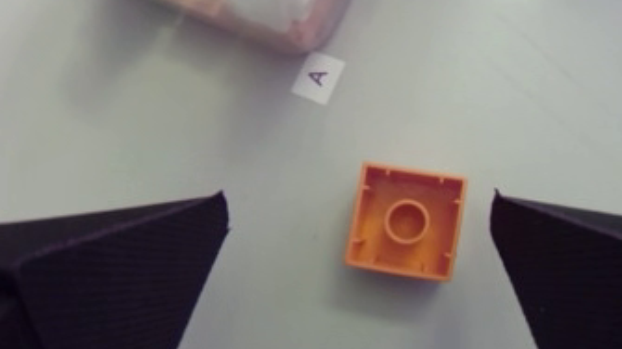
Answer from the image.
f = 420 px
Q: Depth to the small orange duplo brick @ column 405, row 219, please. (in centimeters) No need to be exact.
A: Its depth is about 12 cm.
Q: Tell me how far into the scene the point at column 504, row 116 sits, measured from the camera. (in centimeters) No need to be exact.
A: Depth: 14 cm.
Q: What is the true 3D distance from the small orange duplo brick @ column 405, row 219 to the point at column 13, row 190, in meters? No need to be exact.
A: I'd say 0.20 m.
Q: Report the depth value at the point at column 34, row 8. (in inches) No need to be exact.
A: 8 in or so.
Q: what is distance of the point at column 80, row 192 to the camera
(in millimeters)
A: 178 mm, roughly.
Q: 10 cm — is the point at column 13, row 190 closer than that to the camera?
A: No
